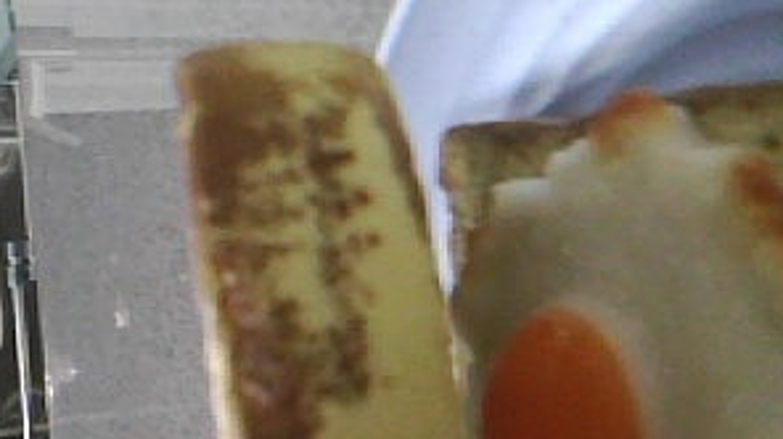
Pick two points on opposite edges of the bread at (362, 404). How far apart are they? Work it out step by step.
Real span ≈ 1.9 cm
Opposite edges: (217, 421), (456, 394)
Span in the image = √((456 - 217)² + (421 - 394)²) = 241 px
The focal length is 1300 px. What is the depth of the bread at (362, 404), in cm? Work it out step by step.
Depth = focal length · real span / span in the image = 1300 · 1.9 / 241 = 10.2 cm
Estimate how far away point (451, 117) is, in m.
0.240
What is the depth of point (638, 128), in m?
0.168
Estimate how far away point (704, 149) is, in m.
0.156
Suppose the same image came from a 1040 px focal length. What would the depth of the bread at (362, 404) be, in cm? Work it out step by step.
Depth = focal length · real span / span in the image = 1040 · 1.9 / 241 = 8.2 cm
